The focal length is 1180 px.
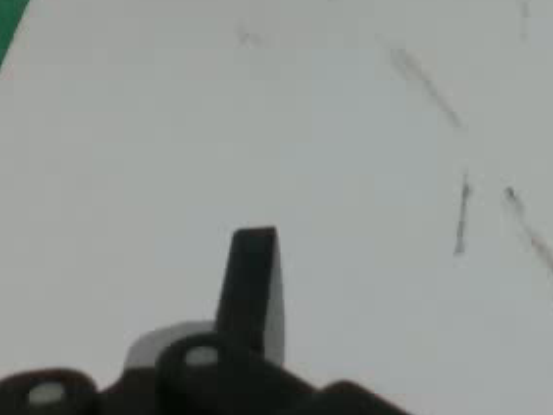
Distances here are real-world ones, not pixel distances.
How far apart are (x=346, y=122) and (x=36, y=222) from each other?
0.112 m

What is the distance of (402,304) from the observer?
391mm

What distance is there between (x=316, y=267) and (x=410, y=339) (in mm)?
39

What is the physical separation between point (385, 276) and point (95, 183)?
10.6cm

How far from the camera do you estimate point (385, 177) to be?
1.338ft

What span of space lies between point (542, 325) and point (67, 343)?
6.07 inches

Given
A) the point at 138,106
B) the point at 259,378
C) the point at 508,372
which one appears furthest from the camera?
the point at 138,106

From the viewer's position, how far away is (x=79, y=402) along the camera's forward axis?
0.433 feet

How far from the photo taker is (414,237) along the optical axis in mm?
399

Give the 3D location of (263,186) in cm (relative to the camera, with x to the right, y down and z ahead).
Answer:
(-0.4, -0.7, 41.1)

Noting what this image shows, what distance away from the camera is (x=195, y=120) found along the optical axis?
42.2cm

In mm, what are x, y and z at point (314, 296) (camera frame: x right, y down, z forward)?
(13, 29, 395)

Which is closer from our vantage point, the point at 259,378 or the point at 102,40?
the point at 259,378

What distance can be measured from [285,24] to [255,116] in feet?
0.127

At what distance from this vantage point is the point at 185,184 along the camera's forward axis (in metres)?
0.413

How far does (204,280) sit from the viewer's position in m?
0.400

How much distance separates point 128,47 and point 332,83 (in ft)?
0.251

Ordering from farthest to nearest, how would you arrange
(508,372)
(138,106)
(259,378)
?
(138,106), (508,372), (259,378)

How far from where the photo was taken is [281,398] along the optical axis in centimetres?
12.9

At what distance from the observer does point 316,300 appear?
0.394 metres

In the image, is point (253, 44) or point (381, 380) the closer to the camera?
point (381, 380)

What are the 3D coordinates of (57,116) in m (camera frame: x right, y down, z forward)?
(-0.078, -0.033, 0.427)

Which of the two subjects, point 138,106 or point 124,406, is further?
point 138,106
